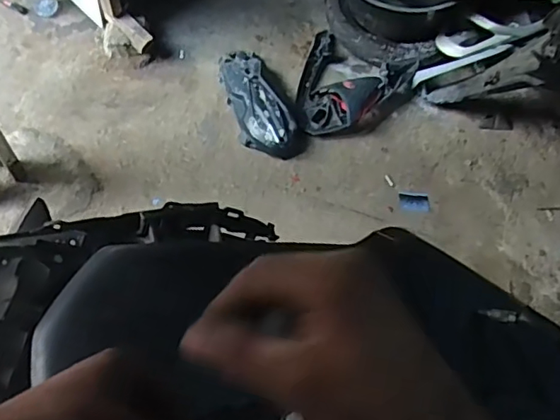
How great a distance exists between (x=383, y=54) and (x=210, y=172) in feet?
2.144

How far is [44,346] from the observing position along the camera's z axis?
0.433m

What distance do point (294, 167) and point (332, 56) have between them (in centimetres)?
46.0

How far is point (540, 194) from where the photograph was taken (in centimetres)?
158.8

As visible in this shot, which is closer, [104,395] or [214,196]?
[104,395]

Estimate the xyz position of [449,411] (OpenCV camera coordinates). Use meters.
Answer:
(0.069, 0.082, 0.224)

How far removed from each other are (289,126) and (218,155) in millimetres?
226

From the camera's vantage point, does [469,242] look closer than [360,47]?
Yes

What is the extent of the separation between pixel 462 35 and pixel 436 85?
0.164 m

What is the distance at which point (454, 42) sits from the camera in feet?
5.531

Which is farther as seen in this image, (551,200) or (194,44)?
(194,44)

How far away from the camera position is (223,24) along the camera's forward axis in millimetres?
1843

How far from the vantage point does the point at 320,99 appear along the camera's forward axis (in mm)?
1695

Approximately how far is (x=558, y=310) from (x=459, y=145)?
0.541m

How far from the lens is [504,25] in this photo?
1.613 metres

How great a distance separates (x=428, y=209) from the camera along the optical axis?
5.110ft

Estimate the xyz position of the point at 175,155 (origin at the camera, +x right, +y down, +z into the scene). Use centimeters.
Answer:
(-30.5, -15.8, 161.2)

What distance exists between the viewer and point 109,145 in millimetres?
1629

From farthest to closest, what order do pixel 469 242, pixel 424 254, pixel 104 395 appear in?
1. pixel 469 242
2. pixel 424 254
3. pixel 104 395

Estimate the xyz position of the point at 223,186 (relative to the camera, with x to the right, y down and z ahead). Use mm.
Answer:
(-160, -67, 1569)

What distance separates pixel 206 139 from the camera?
1640 millimetres

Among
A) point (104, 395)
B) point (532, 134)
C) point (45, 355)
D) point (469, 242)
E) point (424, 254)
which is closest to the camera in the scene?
point (104, 395)

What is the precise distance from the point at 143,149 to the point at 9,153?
358 millimetres
